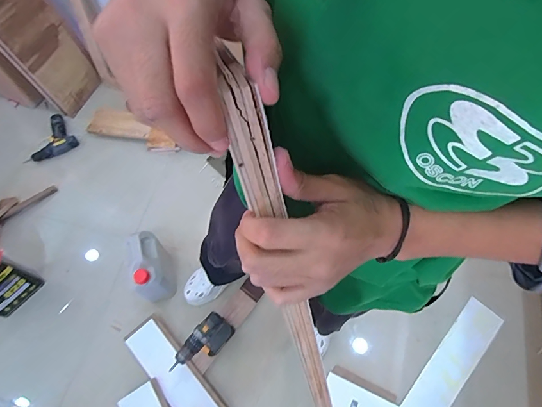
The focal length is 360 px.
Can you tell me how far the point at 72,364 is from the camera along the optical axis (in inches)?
48.50

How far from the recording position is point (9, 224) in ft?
4.401

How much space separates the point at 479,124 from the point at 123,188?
1.480 m

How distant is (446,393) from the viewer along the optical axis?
111.9 centimetres

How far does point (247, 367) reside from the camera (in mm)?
1161

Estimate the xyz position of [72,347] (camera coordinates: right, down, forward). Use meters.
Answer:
(-0.704, 0.512, 1.266)

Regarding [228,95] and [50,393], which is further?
[50,393]

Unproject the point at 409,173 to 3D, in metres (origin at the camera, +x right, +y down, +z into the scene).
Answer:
(0.084, -0.018, 0.218)

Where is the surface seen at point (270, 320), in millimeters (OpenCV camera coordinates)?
(-3, 400, 1221)

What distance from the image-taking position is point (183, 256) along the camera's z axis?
132.0 centimetres

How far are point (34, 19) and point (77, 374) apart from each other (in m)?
1.303

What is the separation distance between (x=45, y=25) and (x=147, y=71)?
1.622 m

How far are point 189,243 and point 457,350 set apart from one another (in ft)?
3.264

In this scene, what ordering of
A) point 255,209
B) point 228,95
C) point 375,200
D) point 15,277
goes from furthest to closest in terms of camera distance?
point 15,277
point 375,200
point 255,209
point 228,95

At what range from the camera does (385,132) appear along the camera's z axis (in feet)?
0.692

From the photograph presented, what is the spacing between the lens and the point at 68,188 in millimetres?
1452

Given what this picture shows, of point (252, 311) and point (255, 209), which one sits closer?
point (255, 209)

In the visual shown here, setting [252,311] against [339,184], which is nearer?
[339,184]

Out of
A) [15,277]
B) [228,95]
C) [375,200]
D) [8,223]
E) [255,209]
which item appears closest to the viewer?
[228,95]

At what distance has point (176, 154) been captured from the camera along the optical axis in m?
1.507

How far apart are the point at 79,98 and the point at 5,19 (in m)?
0.396

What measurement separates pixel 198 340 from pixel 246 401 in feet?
1.011

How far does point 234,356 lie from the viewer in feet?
3.820
